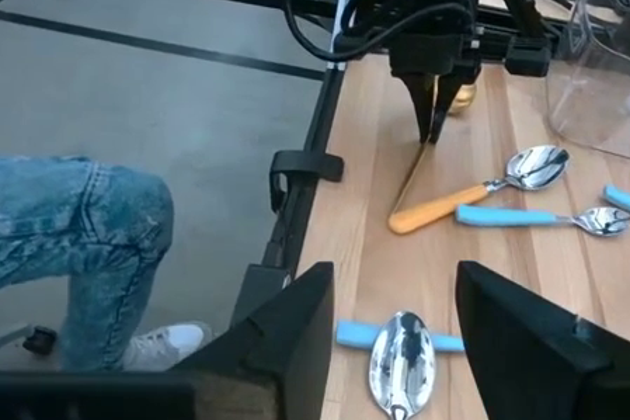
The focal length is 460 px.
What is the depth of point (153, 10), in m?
2.047
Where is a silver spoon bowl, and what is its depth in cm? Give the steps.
Location: (400, 363)
Edge pixels: (369, 380), (434, 380)
Size in pixels = 434 - 369 = 65 px
Physical size ≈ 4.0 cm
Depth = focal length * physical size / size in pixels = 460 * 4.0 / 65 = 28.3 cm
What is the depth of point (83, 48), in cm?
180.4
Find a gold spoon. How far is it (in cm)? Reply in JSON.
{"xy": [421, 163], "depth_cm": 41.8}
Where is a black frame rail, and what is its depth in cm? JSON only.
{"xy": [306, 170], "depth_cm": 38.5}
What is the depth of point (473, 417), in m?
0.278
